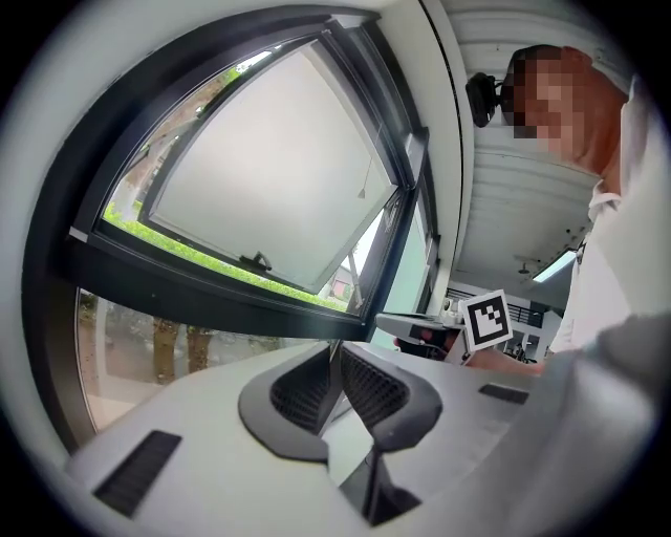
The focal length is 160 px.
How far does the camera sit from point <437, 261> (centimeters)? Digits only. 294.0
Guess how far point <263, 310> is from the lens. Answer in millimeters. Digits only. 303
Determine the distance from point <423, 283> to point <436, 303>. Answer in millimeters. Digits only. 1022
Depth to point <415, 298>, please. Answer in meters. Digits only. 2.046
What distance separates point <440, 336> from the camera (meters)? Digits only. 0.185
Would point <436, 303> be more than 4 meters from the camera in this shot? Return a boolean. false
